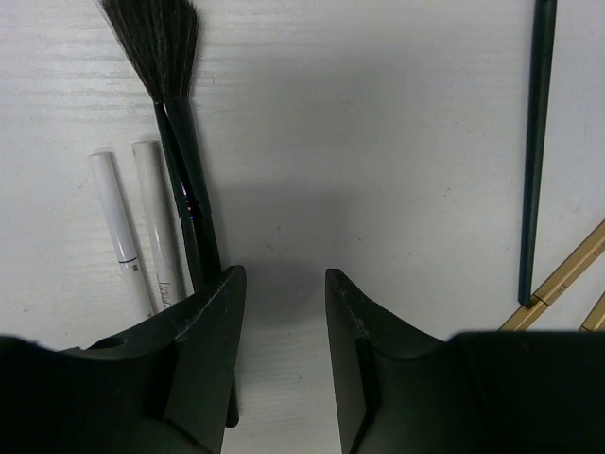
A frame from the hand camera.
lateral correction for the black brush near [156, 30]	left
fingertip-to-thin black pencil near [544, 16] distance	14 cm
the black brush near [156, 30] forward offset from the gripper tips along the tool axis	4 cm
